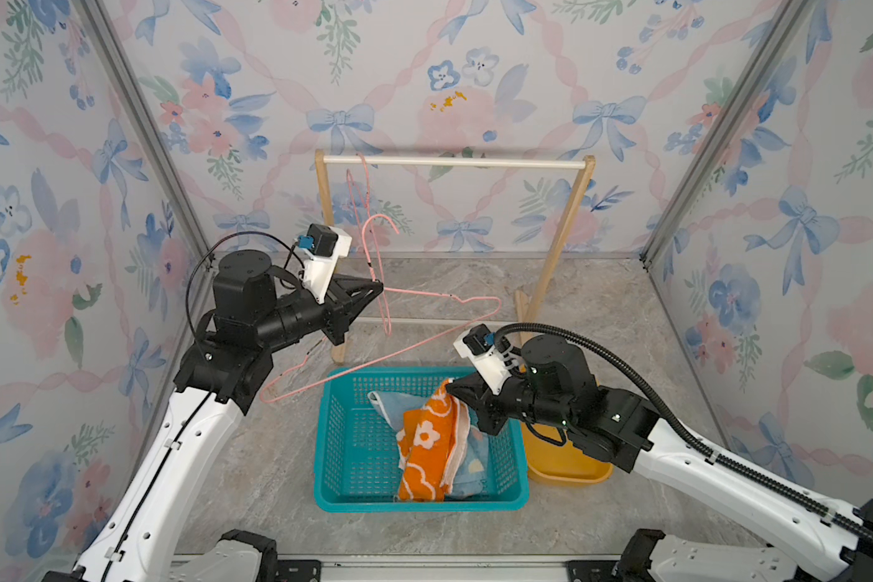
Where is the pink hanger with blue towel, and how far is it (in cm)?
(358, 202), 114.3 cm
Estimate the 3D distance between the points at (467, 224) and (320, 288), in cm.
70.3
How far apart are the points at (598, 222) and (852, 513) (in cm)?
87.3
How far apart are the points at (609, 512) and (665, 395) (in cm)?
29.6
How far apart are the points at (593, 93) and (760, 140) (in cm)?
32.7
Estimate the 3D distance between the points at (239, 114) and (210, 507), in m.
0.771
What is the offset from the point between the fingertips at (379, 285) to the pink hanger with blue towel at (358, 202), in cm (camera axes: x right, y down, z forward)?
-7.4, -22.4, 48.3
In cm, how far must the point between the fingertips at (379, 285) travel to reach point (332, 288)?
9.1
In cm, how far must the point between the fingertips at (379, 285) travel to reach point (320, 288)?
11.0
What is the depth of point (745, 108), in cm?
91.6
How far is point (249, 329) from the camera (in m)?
0.515
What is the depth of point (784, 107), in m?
0.839
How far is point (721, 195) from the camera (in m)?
1.002
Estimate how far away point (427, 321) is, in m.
1.106
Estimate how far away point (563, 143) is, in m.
1.020
